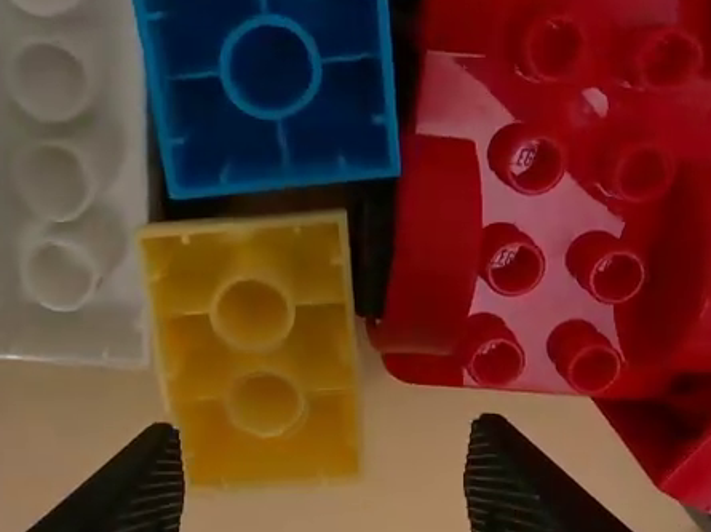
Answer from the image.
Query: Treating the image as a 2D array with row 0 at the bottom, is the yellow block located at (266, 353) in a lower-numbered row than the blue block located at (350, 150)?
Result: yes
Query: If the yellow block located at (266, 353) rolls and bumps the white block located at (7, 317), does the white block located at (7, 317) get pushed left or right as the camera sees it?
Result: left
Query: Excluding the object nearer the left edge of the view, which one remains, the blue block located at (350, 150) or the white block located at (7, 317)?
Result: the blue block
